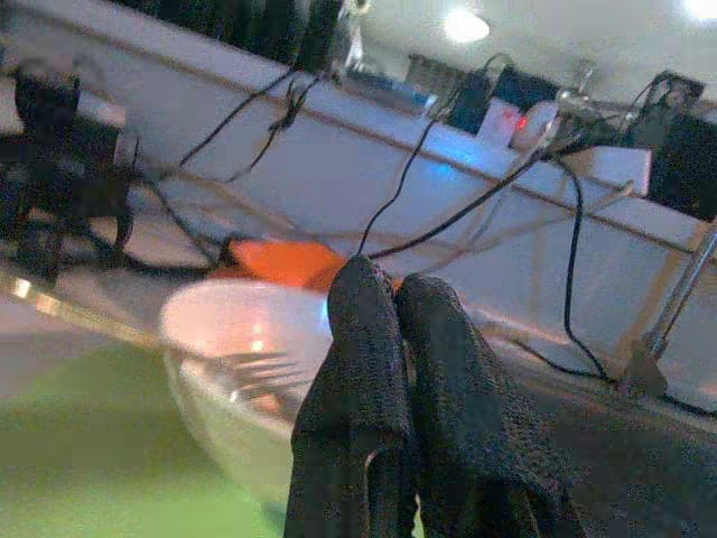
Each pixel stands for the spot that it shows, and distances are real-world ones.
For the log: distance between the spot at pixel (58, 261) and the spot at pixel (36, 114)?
About 22.9 centimeters
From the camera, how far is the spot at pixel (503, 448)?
About 5.8 centimeters
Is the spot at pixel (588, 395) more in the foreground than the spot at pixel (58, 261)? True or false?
False
